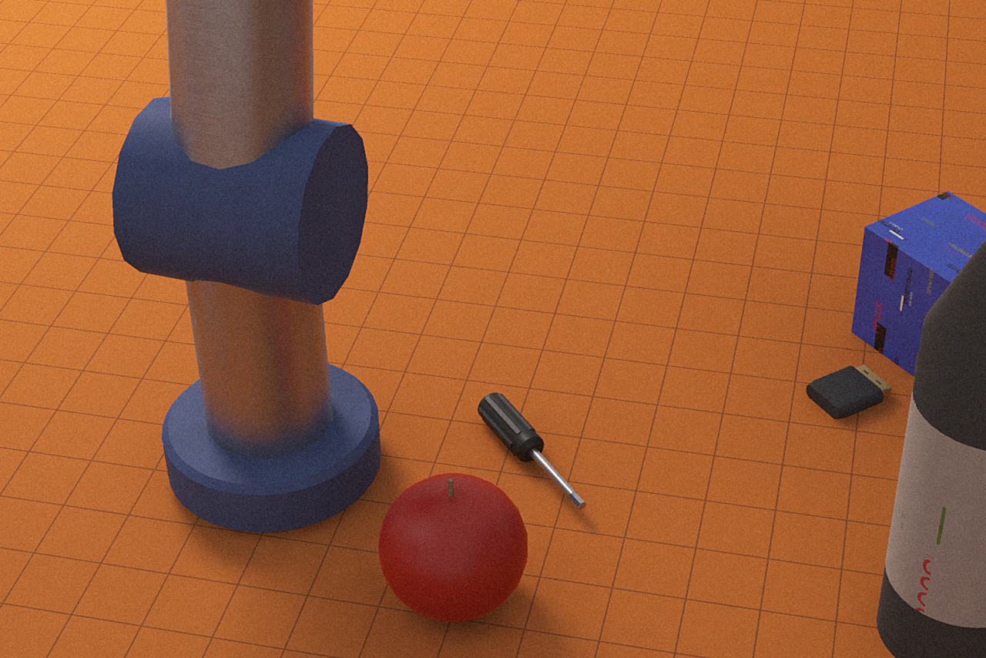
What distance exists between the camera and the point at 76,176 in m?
1.28

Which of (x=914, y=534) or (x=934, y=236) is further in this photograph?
(x=934, y=236)

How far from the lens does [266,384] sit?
3.094 feet

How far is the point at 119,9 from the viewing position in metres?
1.49

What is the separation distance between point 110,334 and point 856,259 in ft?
1.59

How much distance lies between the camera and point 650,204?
1.24m

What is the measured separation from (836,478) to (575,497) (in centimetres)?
15.0

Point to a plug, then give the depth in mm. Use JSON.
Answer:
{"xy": [848, 391], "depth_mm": 1050}

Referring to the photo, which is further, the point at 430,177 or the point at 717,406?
the point at 430,177

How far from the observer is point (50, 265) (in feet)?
3.90

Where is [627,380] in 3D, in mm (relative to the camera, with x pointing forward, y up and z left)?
(1079, -31, -81)

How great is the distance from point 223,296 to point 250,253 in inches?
1.82

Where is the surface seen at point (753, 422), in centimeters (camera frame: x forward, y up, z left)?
(104.5, -5.5, -15.3)

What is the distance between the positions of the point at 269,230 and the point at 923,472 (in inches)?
12.98

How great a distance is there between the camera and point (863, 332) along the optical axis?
110.2 cm

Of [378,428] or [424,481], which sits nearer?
[424,481]

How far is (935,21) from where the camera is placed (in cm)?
144.5

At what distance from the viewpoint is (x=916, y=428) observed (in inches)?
32.35
